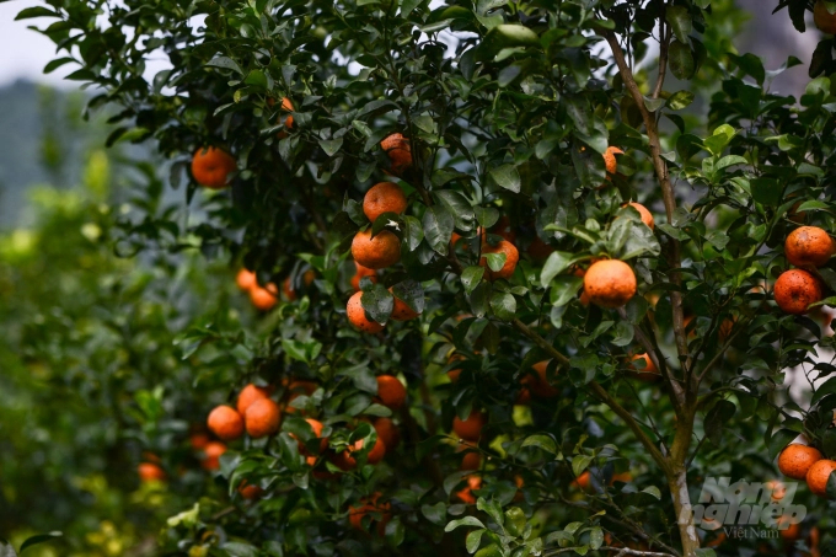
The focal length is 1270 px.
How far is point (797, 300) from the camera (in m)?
1.673
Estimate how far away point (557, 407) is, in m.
1.976
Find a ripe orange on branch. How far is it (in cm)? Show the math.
Location: (797, 292)
Opposite edges: (775, 299), (819, 283)
Size in the image = √((819 - 775)² + (299 - 283)²) = 47 px
Actual size ≈ 6.2 cm
Distance = focal length × actual size / size in the image = 1270 × 6.2 / 47 = 167.5 cm
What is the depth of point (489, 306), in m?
1.690
